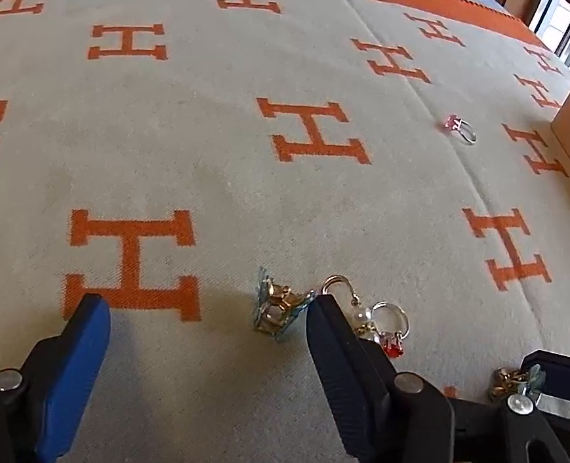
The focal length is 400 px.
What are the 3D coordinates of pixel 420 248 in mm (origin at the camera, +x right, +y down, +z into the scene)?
(58, 8, 166)

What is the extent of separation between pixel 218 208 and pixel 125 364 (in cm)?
6.8

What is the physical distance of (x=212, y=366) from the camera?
0.12 m

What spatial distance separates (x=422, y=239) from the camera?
0.553ft

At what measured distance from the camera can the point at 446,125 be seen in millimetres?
223

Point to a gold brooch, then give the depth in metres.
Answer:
(275, 311), 0.125 metres

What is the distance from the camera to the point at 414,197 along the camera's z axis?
181mm

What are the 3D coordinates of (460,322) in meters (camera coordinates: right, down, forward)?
(0.072, 0.037, 0.150)

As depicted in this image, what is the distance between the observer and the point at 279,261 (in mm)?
146

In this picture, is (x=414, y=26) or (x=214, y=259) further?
(x=414, y=26)

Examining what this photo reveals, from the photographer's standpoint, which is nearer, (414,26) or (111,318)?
(111,318)

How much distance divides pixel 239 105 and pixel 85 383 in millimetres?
147

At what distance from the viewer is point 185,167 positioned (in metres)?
0.16

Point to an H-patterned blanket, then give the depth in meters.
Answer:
(179, 150), 0.164 meters

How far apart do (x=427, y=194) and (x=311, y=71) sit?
0.10 m

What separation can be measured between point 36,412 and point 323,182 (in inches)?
5.51

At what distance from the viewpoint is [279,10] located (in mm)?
262

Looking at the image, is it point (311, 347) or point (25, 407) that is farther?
point (311, 347)

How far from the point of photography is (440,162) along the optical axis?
201 mm
